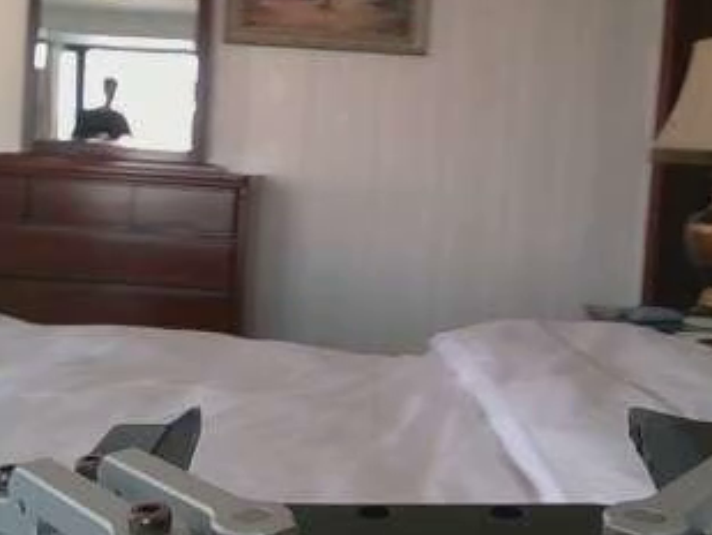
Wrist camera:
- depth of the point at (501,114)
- That's 358 cm.
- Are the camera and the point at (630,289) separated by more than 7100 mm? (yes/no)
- No
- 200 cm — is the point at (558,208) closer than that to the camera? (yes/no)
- No
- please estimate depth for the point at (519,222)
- Estimated at 363 cm.
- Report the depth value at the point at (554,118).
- Approximately 359 cm.
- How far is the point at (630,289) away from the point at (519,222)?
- About 53 cm, straight-line.
